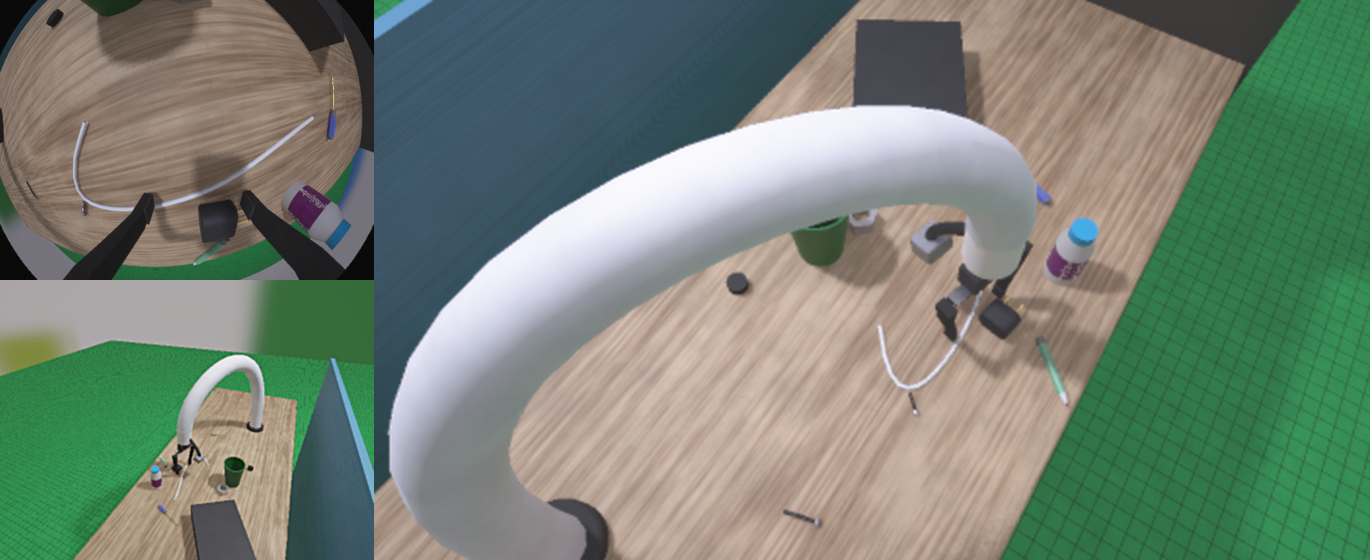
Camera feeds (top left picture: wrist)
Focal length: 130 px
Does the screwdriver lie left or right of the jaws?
Right.
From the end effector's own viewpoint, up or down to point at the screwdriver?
Up.
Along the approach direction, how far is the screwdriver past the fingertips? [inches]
0.5 in.
